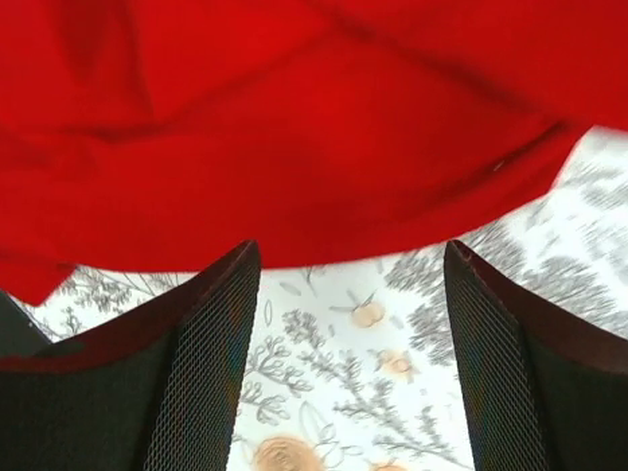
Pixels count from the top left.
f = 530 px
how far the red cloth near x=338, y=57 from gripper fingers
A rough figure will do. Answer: It's 0.10 metres.
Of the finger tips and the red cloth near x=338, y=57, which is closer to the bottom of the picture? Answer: The finger tips are nearer the bottom of the picture than the red cloth near x=338, y=57.
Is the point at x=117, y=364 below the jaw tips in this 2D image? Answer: Yes.
